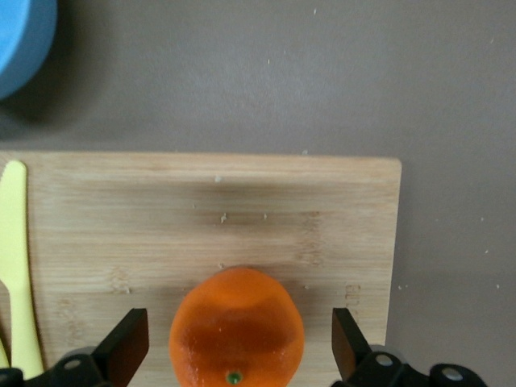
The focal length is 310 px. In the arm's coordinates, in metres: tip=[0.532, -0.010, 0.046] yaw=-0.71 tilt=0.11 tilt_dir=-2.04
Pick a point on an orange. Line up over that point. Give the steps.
Orange: pixel (237, 334)
Spot straight below the gripper: (240, 315)
Gap right in the picture ~ -0.001 m
Gap up in the picture ~ 0.000 m
Picture right, in the arm's axes = (cos(yaw), sin(yaw)) = (cos(-0.71), sin(-0.71)) = (0.758, -0.652)
Picture up, in the arm's axes = (-sin(yaw), cos(yaw)) = (0.652, 0.758)
Move = gap right * picture right + gap up * picture up = -0.001 * (0.758, -0.652) + 0.000 * (0.652, 0.758) = (-0.001, 0.001) m
New position = tip + move = (0.532, -0.010) + (-0.001, 0.001) = (0.531, -0.009) m
Length of the move = sqrt((-0.001)**2 + 0.001**2) = 0.001 m
Lined up before the move (within 0.02 m)? 0.001 < 0.02, so yes
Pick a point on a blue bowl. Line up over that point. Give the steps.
Blue bowl: pixel (27, 20)
Spot straight below the gripper: (240, 315)
Gap right in the picture ~ -0.090 m
Gap up in the picture ~ 0.144 m
Picture right, in the arm's axes = (cos(yaw), sin(yaw)) = (cos(-0.71), sin(-0.71)) = (0.758, -0.652)
Picture up, in the arm's axes = (-sin(yaw), cos(yaw)) = (0.652, 0.758)
Move = gap right * picture right + gap up * picture up = -0.090 * (0.758, -0.652) + 0.144 * (0.652, 0.758) = (0.026, 0.168) m
New position = tip + move = (0.532, -0.010) + (0.026, 0.168) = (0.558, 0.158) m
Length of the move = sqrt(0.026**2 + 0.168**2) = 0.170 m
Lined up before the move (within 0.02 m)? 0.170 >= 0.02, so no
